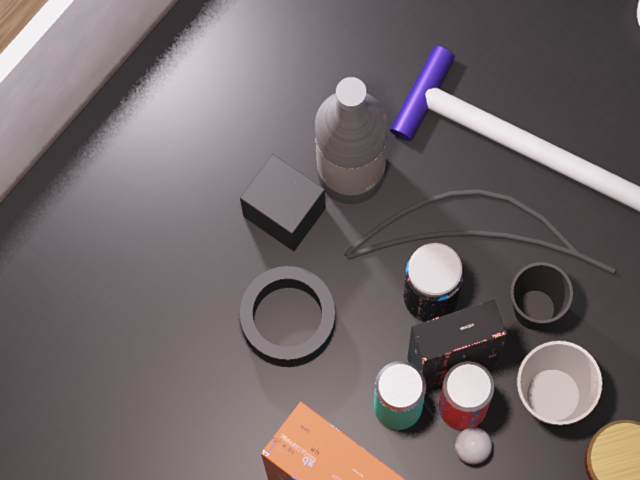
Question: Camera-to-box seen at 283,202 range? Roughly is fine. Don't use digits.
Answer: Two hundred forty-three centimetres

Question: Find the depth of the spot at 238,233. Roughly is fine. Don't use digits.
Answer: Two hundred fifty-one centimetres

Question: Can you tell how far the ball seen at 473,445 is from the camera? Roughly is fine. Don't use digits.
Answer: Two hundred forty-one centimetres

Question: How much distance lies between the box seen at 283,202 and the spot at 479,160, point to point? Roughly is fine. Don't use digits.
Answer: Twenty-four centimetres

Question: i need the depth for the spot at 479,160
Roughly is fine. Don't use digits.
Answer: Two hundred fifty-three centimetres

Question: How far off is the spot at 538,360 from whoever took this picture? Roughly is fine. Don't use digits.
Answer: Two hundred forty-two centimetres

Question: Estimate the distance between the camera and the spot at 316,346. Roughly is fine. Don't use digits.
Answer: Two hundred forty-three centimetres

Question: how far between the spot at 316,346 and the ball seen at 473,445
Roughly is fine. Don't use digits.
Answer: Twenty centimetres

